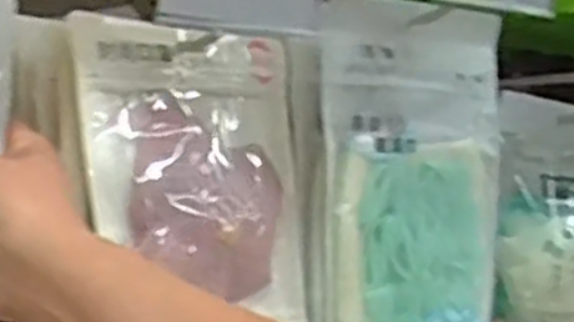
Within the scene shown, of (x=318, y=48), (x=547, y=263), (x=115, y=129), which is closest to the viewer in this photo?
(x=115, y=129)

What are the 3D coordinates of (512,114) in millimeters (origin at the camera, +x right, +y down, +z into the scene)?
(165, -34, 751)

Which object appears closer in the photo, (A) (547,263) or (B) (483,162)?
(B) (483,162)

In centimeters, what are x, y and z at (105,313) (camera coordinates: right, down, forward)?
(-7.3, 6.2, 38.6)

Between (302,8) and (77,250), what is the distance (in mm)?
185

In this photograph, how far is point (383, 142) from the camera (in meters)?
0.620

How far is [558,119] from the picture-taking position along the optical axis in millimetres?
774

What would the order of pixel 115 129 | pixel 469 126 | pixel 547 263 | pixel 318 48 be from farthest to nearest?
pixel 547 263 → pixel 469 126 → pixel 318 48 → pixel 115 129

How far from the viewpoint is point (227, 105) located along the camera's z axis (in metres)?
0.579

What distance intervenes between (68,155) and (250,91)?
0.141 meters

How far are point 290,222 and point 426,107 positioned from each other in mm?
118

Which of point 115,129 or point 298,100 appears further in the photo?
point 298,100

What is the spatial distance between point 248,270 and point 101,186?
0.373 feet

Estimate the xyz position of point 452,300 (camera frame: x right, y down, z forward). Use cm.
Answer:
(10.7, 9.1, 65.0)

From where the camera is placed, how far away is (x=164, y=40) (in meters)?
0.542

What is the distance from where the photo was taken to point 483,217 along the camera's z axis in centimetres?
68.5

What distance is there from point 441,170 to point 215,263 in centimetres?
18.5

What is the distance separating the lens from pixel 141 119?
525 millimetres

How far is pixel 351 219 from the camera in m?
0.608

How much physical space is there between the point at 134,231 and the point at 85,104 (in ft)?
0.235

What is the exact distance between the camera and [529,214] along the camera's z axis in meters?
0.772

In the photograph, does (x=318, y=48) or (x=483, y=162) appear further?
(x=483, y=162)

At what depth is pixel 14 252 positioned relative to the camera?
408 mm
